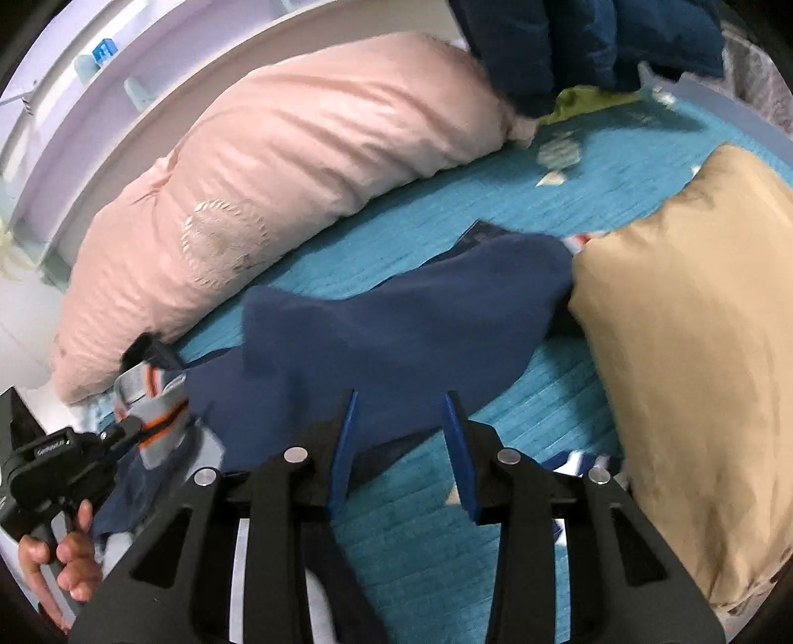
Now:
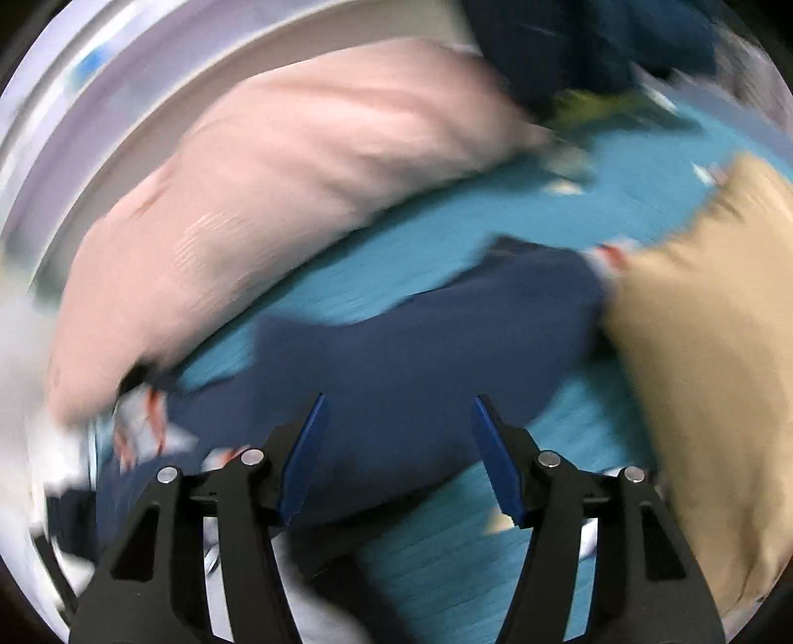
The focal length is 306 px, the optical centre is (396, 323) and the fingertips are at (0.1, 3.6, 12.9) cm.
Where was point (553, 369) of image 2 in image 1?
[523, 351]
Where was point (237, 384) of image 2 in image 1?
[233, 357]
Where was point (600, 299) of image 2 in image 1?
[568, 282]
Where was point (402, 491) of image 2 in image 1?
[365, 460]
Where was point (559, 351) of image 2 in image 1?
[529, 333]
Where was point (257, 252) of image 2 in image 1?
[256, 235]
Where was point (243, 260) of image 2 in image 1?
[242, 241]
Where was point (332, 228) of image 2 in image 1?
[324, 214]
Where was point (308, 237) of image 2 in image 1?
[302, 221]
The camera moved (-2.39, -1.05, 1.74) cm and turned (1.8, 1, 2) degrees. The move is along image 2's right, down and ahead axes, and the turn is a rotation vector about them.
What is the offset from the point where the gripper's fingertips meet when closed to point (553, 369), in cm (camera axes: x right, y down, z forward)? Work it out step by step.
Same point in image 1: (523, 351)
Lens distortion: too large to triangulate
Depth ≈ 18.9 cm
Right of the camera ≈ 10.8 cm
Down from the camera ≈ 3.2 cm
Offset = (right, down, depth) - fingertips = (10.8, 3.2, 18.9) - (0.1, 3.6, 12.9) = (10.7, -0.4, 6.0) cm
Between the fingers? no
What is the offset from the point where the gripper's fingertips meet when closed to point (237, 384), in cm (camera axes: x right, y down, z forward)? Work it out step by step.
Same point in image 1: (233, 357)
Lens distortion: too large to triangulate
Depth ≈ 29.6 cm
Right of the camera ≈ -17.3 cm
Down from the camera ≈ 6.6 cm
Offset = (right, down, depth) - fingertips = (-17.3, 6.6, 29.6) - (0.1, 3.6, 12.9) = (-17.4, 3.0, 16.7) cm
Between the fingers? no
